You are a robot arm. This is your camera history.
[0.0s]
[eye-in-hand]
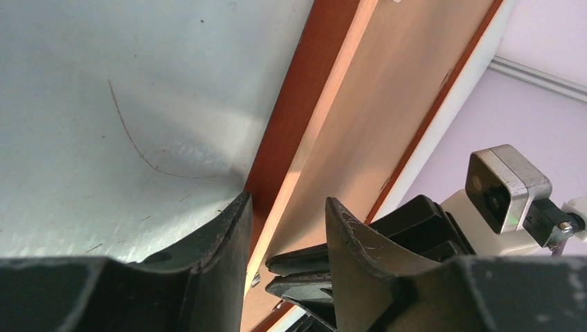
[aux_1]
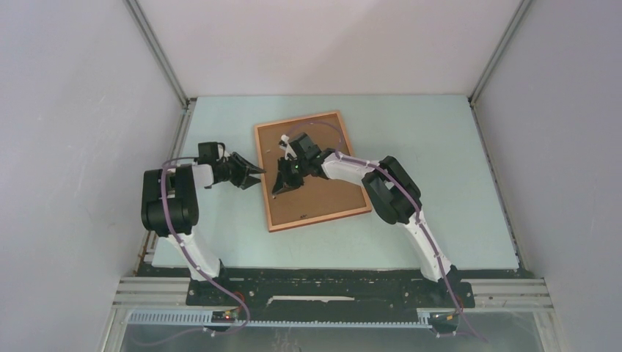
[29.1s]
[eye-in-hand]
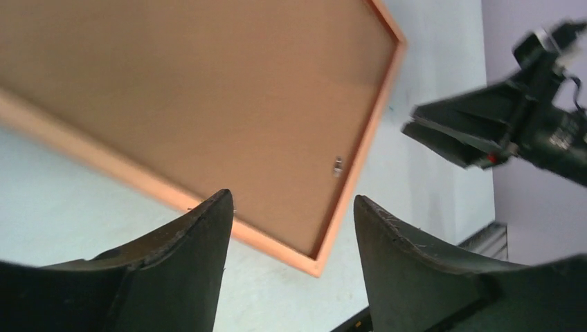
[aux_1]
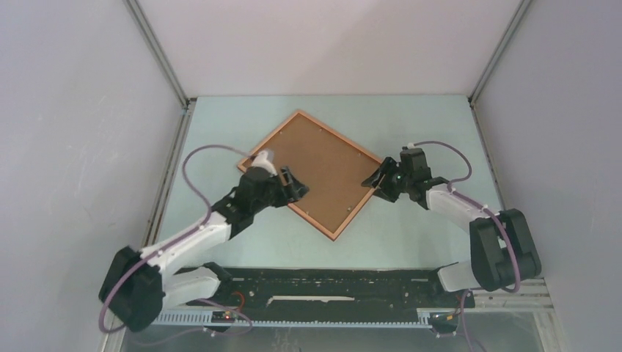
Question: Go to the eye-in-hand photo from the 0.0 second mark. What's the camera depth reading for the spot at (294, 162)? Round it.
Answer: 14 cm.

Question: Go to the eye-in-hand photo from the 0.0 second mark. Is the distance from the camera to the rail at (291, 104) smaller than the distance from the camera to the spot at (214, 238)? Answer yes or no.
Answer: No.

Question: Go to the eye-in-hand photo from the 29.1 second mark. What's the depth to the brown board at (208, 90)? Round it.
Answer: 25 cm.

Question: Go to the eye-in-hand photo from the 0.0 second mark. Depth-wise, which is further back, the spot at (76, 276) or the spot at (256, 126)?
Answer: The spot at (256, 126).

